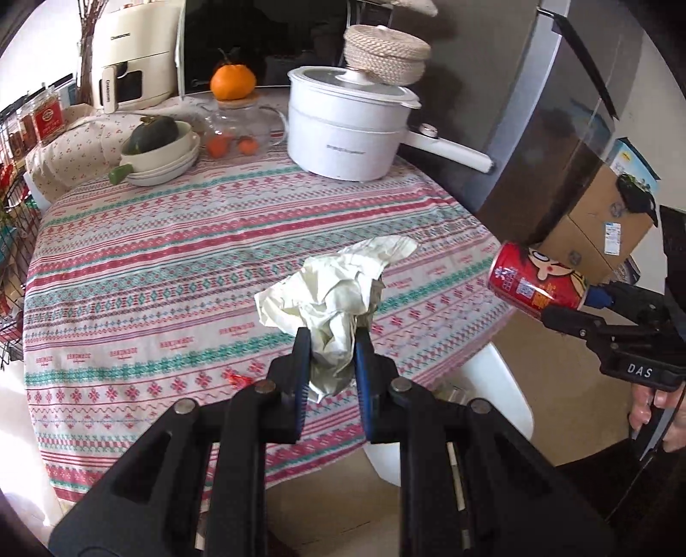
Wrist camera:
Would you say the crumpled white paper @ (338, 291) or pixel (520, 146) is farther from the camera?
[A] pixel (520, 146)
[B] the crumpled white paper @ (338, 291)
[A] pixel (520, 146)
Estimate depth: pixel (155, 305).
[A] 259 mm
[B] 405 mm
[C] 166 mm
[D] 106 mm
[A] 259 mm
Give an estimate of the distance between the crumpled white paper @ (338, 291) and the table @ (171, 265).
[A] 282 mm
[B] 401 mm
[A] 282 mm
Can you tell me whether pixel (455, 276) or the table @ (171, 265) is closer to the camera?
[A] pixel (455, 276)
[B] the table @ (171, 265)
[B] the table @ (171, 265)
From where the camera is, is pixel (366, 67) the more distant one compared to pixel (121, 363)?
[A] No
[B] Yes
[B] Yes
